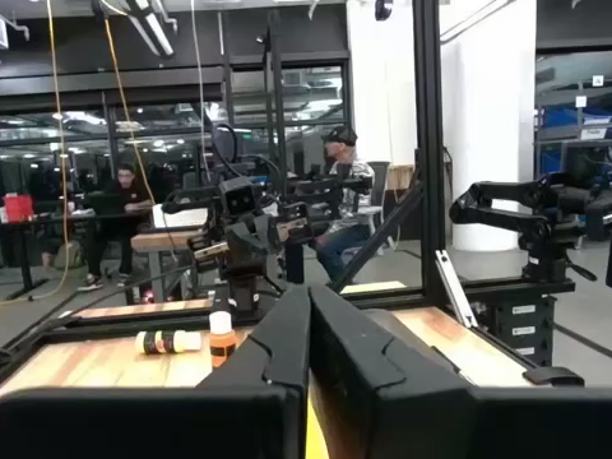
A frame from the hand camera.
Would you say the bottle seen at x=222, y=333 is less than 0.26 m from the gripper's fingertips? no
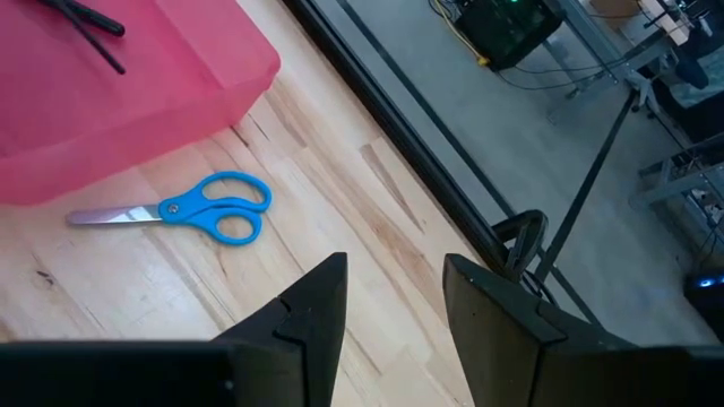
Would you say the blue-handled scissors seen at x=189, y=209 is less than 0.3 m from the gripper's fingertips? yes
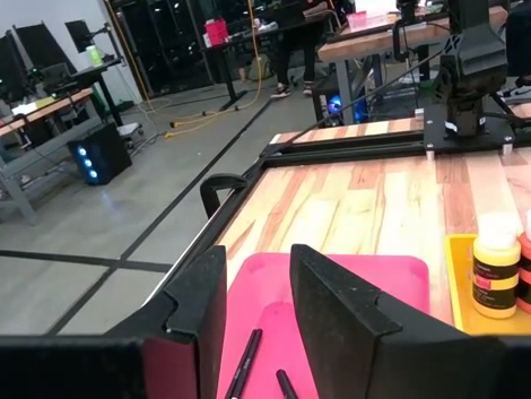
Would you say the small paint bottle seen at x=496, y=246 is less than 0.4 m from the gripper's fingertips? yes
